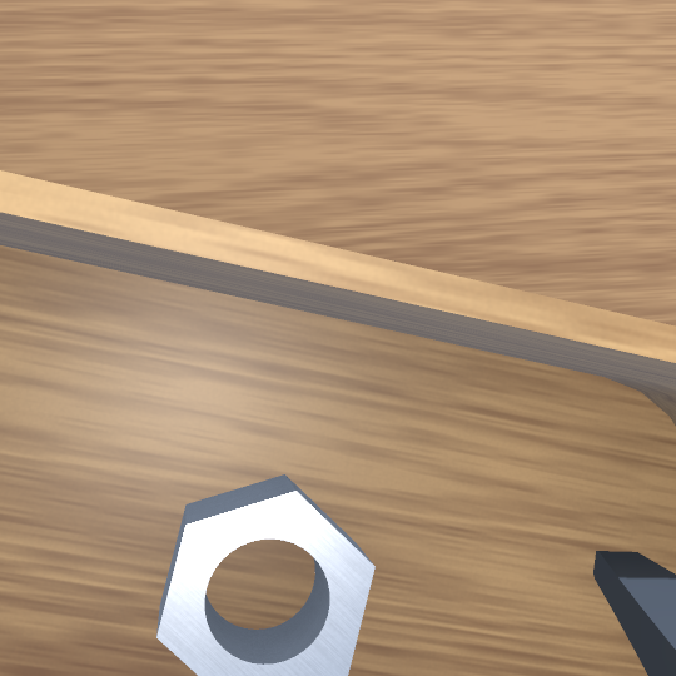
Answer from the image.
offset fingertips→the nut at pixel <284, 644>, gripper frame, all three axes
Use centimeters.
0.1 cm to the left, 3.3 cm down and 2.4 cm forward, relative to the hand.

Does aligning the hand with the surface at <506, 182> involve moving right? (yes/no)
yes

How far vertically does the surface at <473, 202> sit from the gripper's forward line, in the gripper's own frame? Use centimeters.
Should be 5.2 cm up.

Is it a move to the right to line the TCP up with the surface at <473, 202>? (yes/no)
yes

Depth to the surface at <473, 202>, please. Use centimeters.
20.2 cm.

